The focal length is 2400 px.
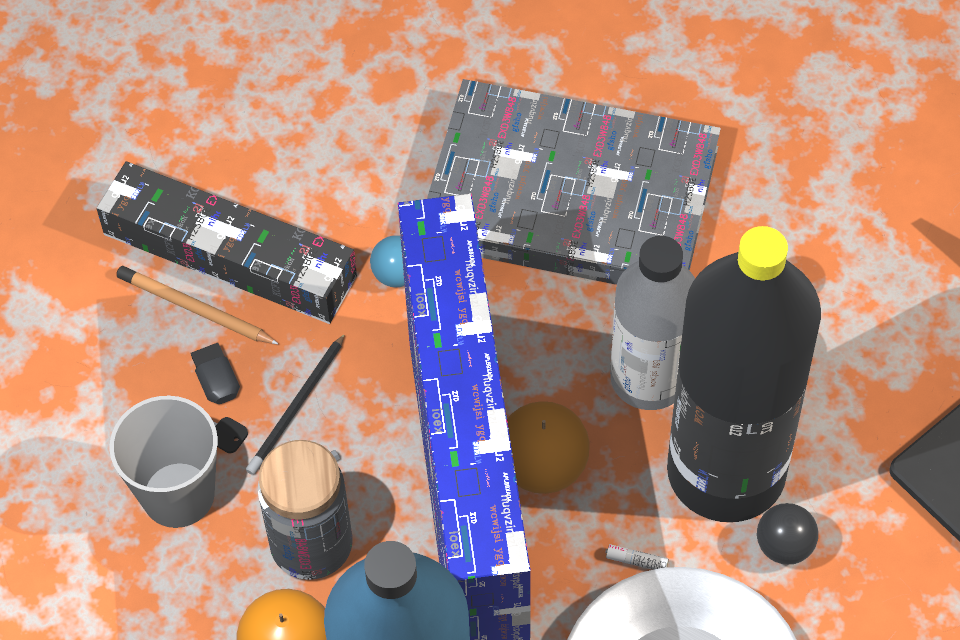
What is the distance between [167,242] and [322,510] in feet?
0.99

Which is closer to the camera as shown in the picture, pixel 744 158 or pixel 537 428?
pixel 537 428

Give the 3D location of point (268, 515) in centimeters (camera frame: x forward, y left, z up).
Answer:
(164.7, 14.5, -13.4)

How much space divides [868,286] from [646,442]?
0.718 ft

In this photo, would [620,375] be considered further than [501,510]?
Yes

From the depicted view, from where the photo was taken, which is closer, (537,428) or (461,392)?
(461,392)

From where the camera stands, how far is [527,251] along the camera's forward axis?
183.2cm

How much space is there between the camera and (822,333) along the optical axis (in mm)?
1818

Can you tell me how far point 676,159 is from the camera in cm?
186.7

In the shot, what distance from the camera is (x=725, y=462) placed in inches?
65.33

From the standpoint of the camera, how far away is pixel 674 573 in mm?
1698

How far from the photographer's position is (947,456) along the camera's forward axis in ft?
5.75

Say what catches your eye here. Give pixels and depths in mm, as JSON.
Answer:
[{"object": "book", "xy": [573, 179], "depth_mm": 1859}, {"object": "ball", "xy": [388, 262], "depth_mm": 1813}]

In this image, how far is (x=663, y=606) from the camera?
169.9 centimetres

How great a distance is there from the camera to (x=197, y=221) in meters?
1.83

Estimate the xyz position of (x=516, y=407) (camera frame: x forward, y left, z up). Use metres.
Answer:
(1.791, -0.027, -0.065)

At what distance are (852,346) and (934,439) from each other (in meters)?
0.10

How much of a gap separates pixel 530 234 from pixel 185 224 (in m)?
0.26
